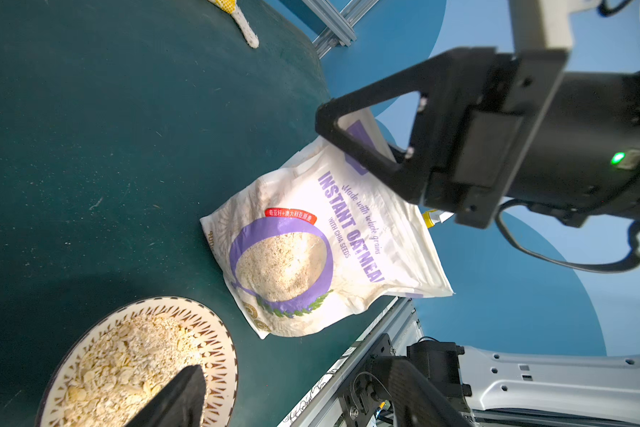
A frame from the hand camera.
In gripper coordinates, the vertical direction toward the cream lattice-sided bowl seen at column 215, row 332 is down.
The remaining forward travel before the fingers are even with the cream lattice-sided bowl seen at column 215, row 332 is 0.07 m.
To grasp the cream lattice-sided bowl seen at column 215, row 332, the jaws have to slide left.
